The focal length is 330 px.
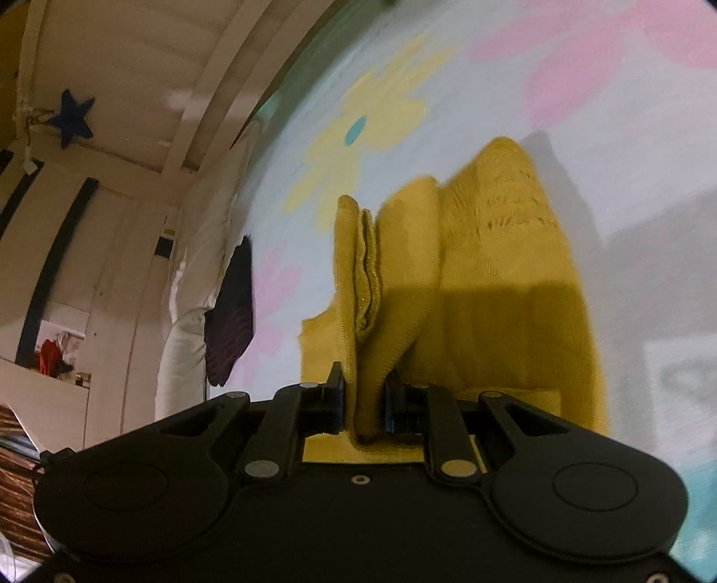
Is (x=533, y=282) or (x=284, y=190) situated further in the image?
(x=284, y=190)

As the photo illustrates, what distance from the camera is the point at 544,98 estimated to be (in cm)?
17.3

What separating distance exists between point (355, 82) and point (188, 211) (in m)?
0.781

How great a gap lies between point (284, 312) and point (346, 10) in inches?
29.66

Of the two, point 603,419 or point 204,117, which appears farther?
point 204,117

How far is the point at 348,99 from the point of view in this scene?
43.7 centimetres

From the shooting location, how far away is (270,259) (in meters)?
0.504

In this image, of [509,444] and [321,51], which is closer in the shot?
[509,444]

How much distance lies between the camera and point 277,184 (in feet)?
1.923

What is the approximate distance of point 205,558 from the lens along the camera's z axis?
3.3 centimetres

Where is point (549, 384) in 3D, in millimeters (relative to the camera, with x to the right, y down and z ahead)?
(75, 34, 116)

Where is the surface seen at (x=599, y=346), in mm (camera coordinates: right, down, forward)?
(103, 21, 119)

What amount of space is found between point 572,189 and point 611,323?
7.7 cm

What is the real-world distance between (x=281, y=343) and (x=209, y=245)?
0.503m

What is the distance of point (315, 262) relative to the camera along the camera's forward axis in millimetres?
379

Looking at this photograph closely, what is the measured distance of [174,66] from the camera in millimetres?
708

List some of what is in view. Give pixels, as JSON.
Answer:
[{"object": "yellow garment", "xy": [493, 278]}]

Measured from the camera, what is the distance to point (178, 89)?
778 mm
